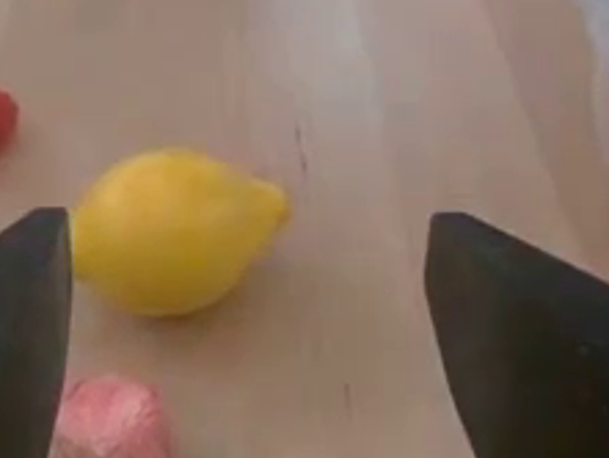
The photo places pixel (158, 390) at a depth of 233 millimeters.
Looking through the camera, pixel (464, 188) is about 284 millimeters away.
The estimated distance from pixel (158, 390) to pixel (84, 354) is 23 millimeters.
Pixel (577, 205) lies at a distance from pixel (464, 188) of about 32 millimeters.
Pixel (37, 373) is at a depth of 90 millimeters.
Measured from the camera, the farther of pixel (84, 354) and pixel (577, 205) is pixel (577, 205).
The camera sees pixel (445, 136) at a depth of 299 millimeters.
